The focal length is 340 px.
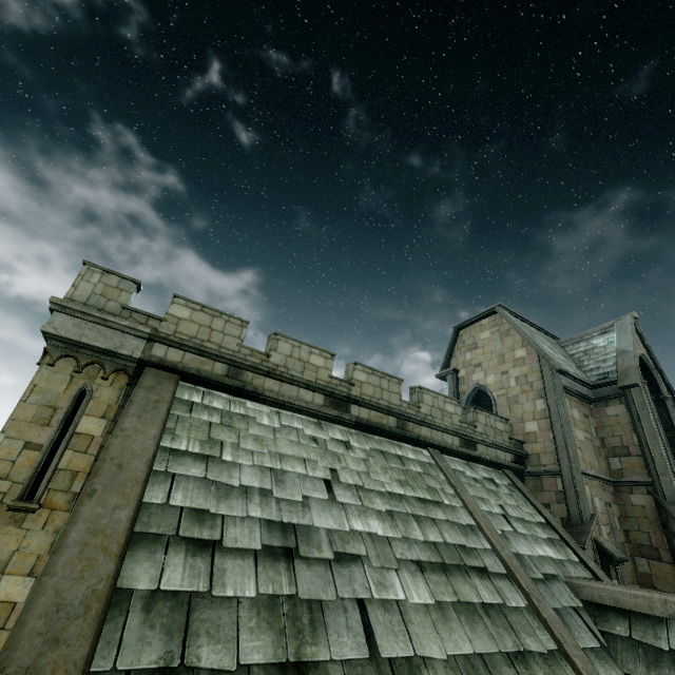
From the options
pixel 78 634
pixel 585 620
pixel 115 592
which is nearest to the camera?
pixel 78 634

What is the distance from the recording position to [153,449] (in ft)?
20.9

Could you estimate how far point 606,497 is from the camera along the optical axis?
1348cm

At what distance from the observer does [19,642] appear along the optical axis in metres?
3.48

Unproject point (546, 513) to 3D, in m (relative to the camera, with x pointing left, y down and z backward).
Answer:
(-7.55, 6.33, -12.16)

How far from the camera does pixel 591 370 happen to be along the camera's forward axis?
650 inches

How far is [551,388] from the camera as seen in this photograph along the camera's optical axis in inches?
570

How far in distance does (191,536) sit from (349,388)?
21.5 feet

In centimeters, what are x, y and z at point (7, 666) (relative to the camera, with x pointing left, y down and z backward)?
(323, 322, -331)

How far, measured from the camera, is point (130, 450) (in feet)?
20.0

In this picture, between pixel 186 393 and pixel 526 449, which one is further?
pixel 526 449

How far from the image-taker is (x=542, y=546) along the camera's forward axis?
10.2m

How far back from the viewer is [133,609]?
14.0 ft

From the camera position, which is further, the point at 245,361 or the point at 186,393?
the point at 245,361

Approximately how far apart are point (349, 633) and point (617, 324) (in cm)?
1937

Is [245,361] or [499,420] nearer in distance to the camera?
[245,361]

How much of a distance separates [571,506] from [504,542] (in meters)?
5.07

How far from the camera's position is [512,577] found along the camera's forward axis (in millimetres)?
8297

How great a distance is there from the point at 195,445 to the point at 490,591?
7.30 m

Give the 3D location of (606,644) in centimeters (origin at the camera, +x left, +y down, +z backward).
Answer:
(-627, 716, -786)

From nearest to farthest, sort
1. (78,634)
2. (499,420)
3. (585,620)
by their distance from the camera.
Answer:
(78,634)
(585,620)
(499,420)

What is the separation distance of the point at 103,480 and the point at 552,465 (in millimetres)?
15196

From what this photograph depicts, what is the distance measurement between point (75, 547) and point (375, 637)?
15.3 feet
